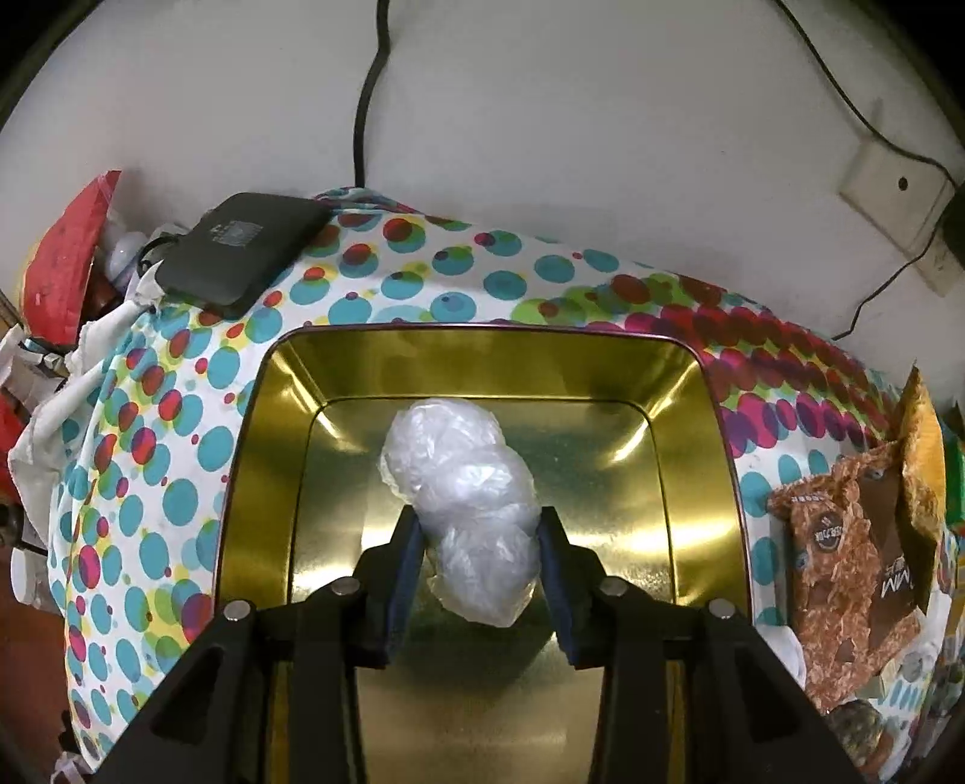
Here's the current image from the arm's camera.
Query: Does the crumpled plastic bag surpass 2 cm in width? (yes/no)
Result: Yes
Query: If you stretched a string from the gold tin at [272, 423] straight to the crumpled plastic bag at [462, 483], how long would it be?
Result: ~6.9 cm
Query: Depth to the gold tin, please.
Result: ~11.4 cm
